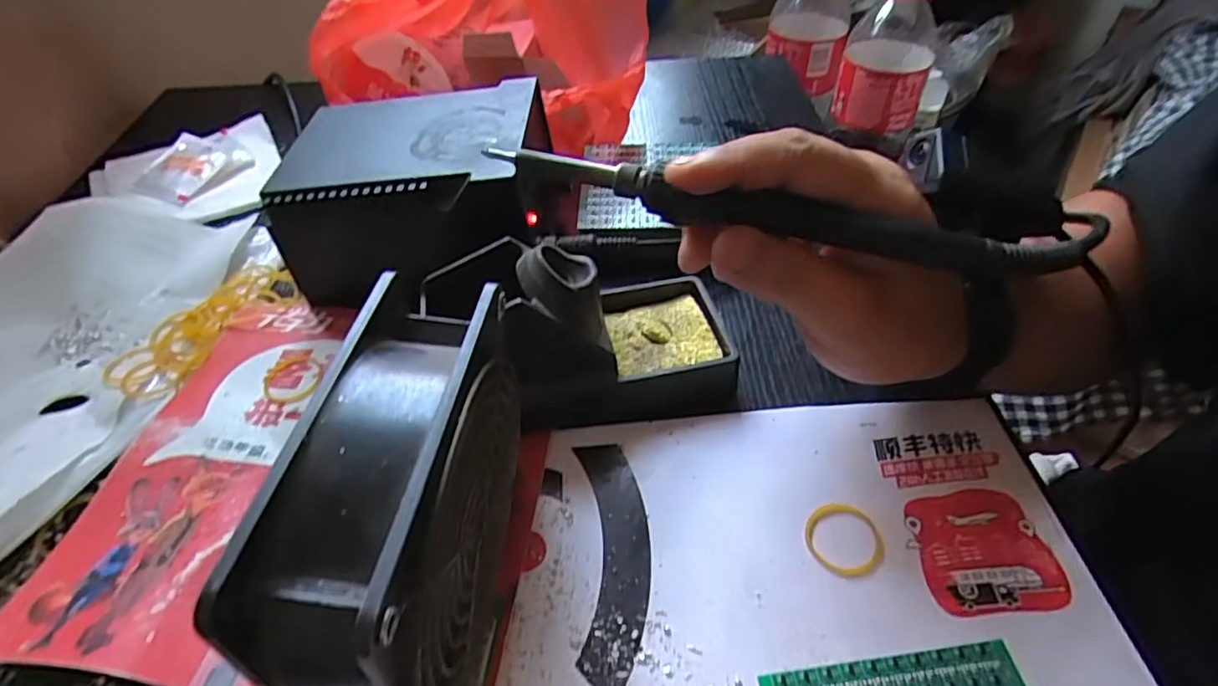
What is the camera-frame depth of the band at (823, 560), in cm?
26.5
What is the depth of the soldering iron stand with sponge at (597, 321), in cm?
31.0
